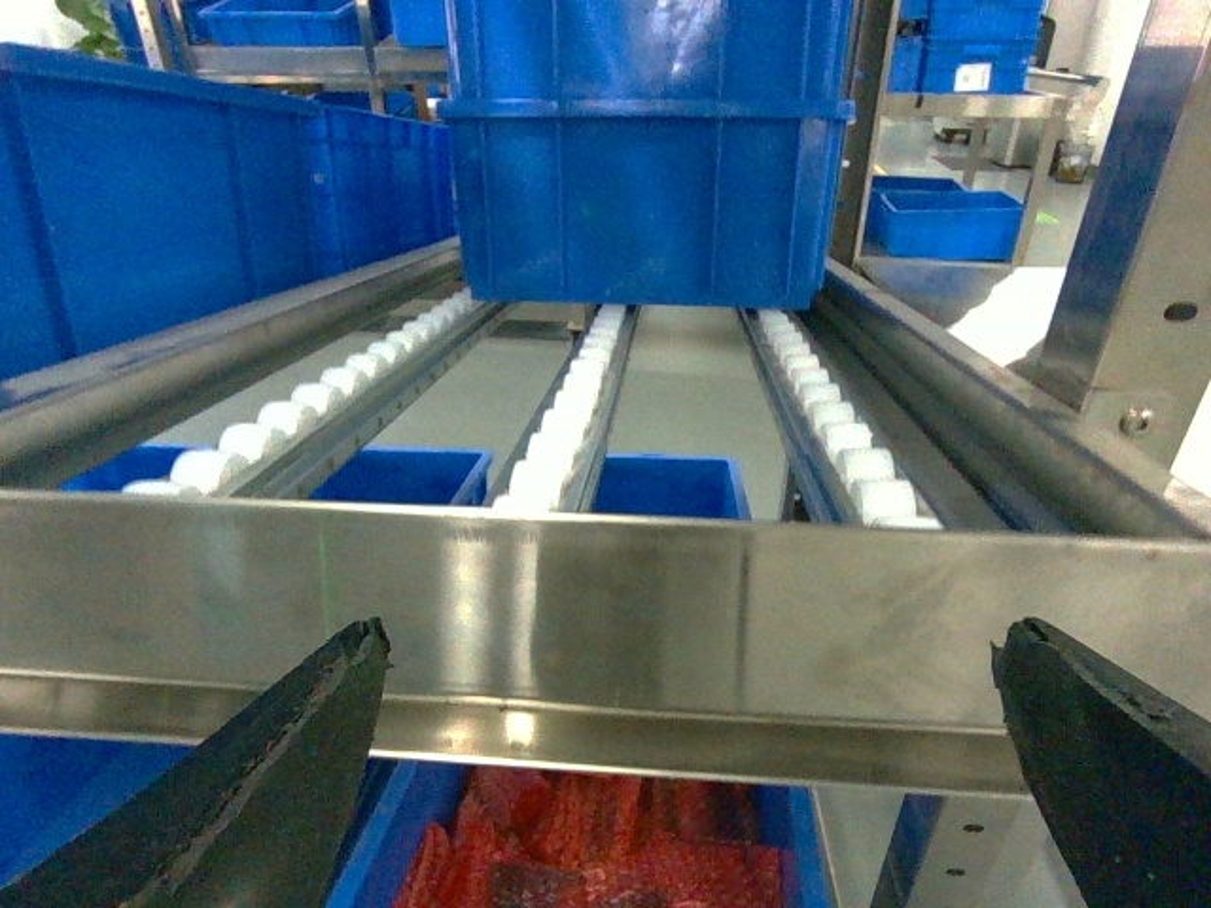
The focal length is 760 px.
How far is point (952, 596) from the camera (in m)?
0.22
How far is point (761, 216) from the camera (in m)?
0.65
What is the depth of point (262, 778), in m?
0.07
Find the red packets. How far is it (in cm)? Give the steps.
Position in the image: (585, 852)
Edge pixels: (424, 837), (755, 837)
Apparent span = 755 − 424 = 331 px
Actual span ≈ 30.5 cm
Distance from the camera = focal length × actual span ÷ apparent span = 760 × 30.5 ÷ 331 = 70.0 cm
